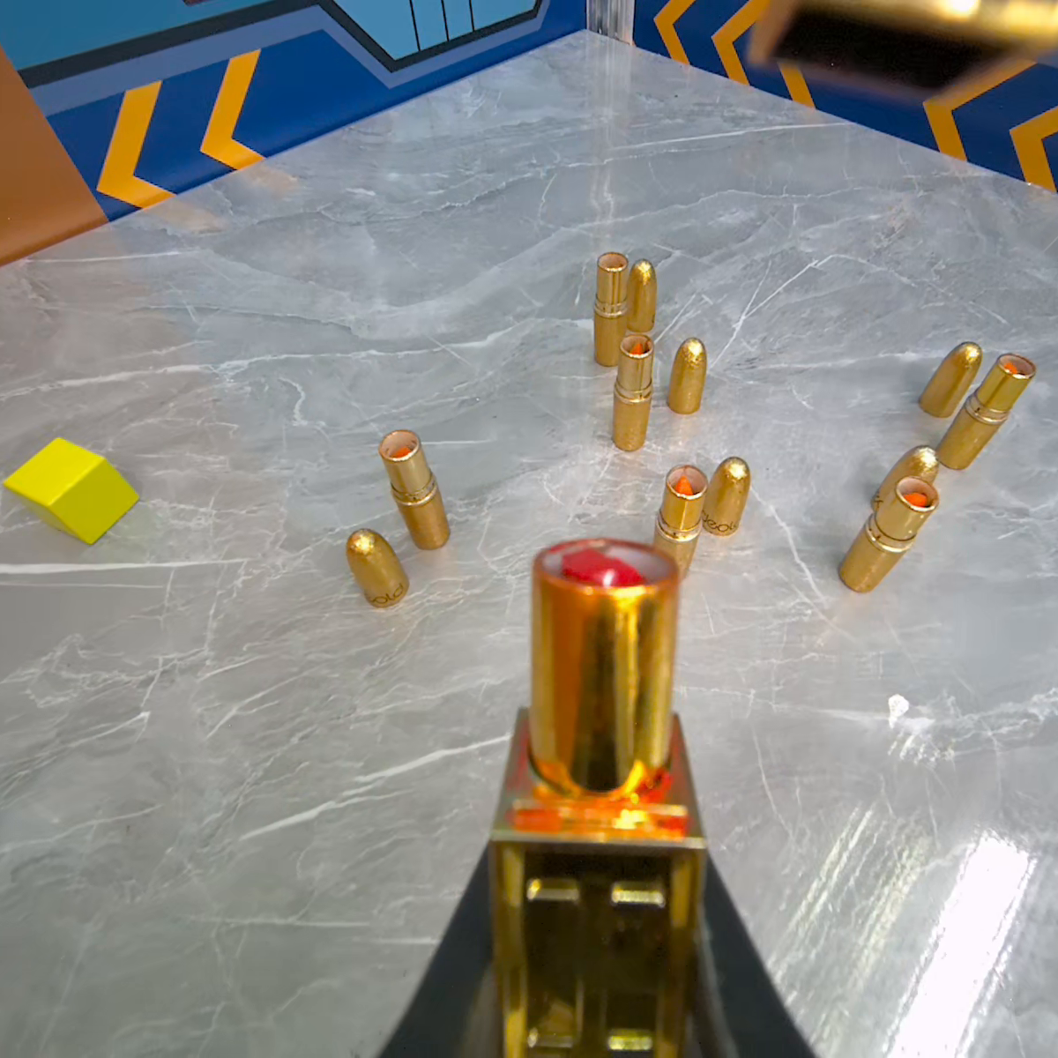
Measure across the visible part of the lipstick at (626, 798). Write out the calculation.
Physical size ≈ 2.3 cm
Endpoints: (499, 798), (695, 798)
Size in the image = 695 - 499 = 196 px
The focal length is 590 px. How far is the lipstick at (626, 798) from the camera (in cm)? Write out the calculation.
Distance = focal length · physical size / size in the image = 590 · 2.3 / 196 = 6.9 cm
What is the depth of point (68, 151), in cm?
43.0
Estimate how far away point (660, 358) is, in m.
0.359
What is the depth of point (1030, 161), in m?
0.540
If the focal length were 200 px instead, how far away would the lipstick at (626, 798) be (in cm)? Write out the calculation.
Distance = focal length · physical size / size in the image = 200 · 2.3 / 196 = 2.3 cm
